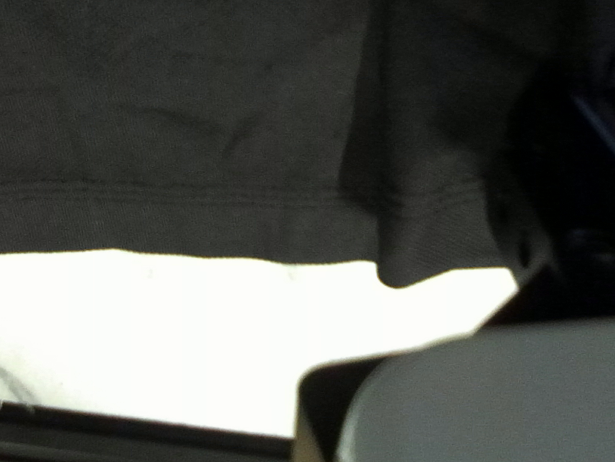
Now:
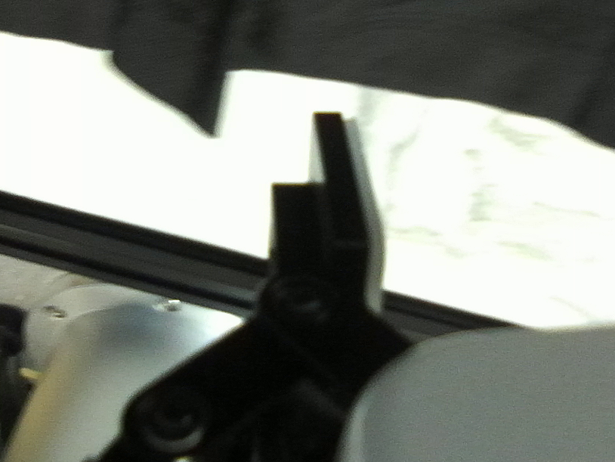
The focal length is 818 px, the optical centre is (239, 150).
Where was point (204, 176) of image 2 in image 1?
hidden
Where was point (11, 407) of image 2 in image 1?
out of view
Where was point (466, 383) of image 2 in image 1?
on the gripper
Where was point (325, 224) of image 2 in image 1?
on the gripper
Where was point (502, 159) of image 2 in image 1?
out of view
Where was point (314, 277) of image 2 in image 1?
on the gripper
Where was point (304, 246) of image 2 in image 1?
on the gripper
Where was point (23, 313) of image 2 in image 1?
out of view
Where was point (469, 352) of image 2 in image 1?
on the gripper
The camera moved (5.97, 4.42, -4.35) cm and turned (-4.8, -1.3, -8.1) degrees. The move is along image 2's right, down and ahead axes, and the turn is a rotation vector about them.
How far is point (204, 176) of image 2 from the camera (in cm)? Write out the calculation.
Match in image 1: hidden, so can't triangulate
Estimated depth ≈ 28.3 cm
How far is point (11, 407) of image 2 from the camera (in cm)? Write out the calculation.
Match in image 1: out of view, so can't triangulate
Estimated depth ≈ 38.6 cm
